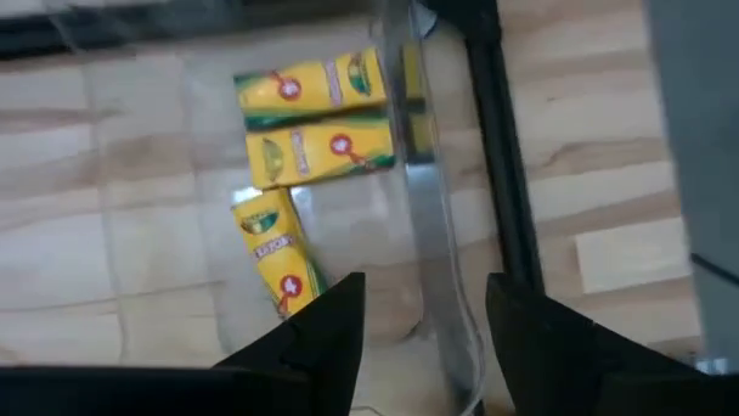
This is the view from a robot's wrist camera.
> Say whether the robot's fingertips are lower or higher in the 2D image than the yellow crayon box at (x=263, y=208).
lower
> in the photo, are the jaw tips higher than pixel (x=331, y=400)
yes
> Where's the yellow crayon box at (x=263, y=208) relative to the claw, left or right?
left
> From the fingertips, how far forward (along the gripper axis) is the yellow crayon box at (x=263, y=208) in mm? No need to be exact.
approx. 158 millimeters
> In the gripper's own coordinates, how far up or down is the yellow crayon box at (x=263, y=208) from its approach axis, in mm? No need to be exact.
down 30 millimeters
